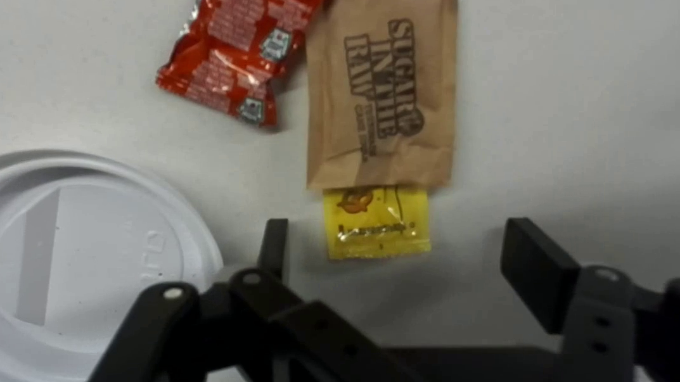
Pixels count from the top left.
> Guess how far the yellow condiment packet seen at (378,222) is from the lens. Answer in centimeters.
16.0cm
